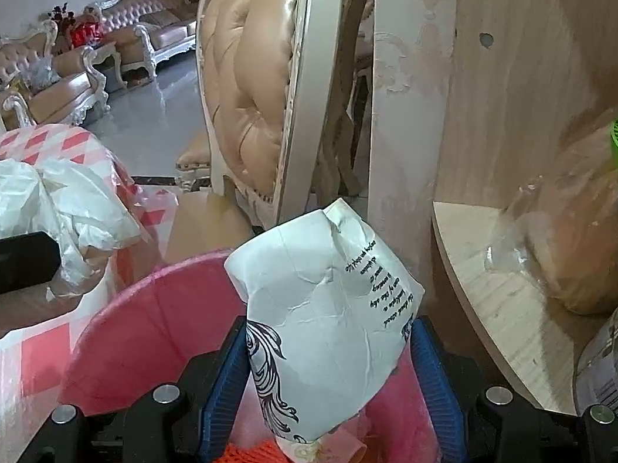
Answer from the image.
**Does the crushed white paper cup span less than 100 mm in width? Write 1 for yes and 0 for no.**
1

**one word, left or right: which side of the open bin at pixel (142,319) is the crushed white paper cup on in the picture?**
right

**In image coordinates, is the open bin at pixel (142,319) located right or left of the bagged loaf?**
left

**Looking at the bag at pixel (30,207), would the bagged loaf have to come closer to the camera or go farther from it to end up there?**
closer

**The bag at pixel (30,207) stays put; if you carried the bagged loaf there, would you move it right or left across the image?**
left

